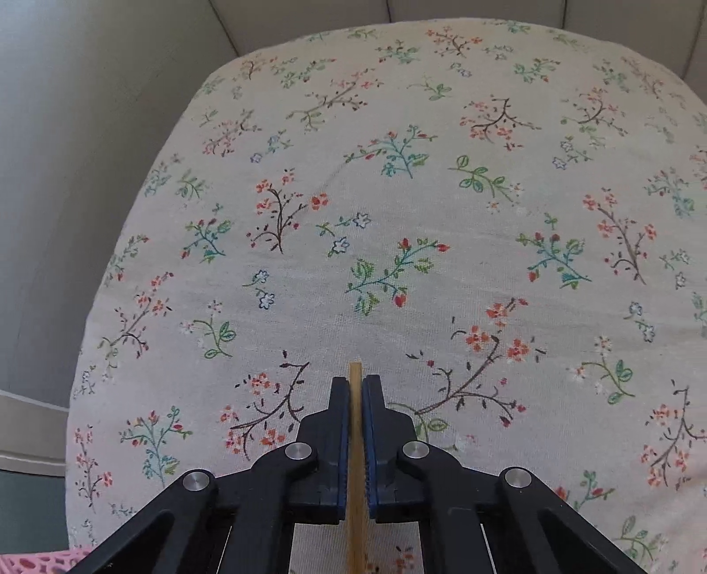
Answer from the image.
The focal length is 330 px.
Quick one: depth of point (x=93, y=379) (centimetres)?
Somewhere near 15.8 cm.
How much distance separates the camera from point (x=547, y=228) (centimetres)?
Somewhere near 13.8 cm.
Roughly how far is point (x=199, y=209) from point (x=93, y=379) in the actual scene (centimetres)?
Roughly 13.2 cm.
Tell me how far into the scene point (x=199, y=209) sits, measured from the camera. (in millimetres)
Around 188 mm.
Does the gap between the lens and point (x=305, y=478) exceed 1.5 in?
Yep
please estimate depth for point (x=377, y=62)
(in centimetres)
21.1 cm or so.
